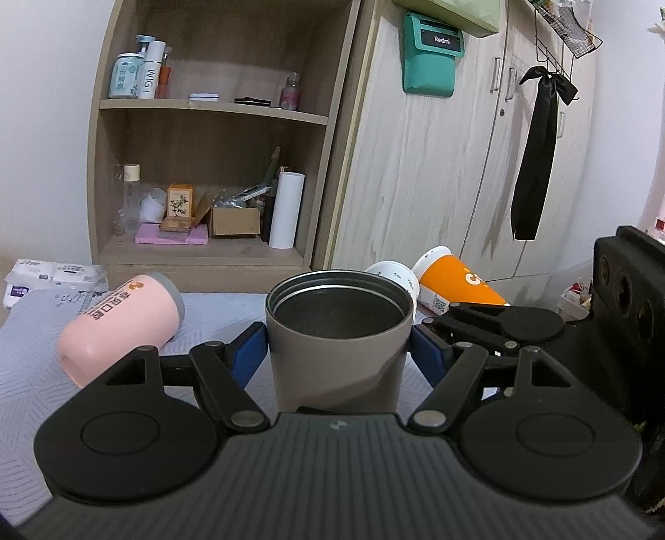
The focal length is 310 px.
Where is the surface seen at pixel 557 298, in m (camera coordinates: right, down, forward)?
(0.994, 0.188, 1.131)

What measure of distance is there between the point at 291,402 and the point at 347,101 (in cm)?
57.2

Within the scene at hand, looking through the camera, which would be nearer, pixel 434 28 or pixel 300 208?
pixel 434 28

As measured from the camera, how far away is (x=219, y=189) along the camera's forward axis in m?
0.800

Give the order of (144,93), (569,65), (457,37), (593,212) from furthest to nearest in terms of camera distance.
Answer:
1. (593,212)
2. (569,65)
3. (457,37)
4. (144,93)

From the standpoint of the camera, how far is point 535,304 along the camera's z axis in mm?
1199

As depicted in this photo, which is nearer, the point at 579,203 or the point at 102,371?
the point at 102,371

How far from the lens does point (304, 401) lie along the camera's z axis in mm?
125

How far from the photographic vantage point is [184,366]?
3.40 inches

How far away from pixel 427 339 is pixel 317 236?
0.567 m

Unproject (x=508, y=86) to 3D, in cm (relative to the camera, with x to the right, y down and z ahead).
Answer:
(45.4, -44.9, 63.6)

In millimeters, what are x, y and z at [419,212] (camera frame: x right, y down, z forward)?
(188, -100, 681)

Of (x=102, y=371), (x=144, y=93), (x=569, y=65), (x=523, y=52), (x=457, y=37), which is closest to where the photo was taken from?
(x=102, y=371)

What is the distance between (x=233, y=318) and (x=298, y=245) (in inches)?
16.81

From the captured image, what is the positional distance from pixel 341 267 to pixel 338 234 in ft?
0.249

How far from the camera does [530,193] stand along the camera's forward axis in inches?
26.29

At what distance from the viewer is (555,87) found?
559 mm

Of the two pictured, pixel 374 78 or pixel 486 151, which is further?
pixel 486 151

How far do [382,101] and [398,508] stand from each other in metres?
0.612

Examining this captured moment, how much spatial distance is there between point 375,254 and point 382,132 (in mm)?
264

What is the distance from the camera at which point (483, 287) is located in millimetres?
348

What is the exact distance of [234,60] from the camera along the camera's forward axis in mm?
666

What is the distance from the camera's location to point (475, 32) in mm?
469
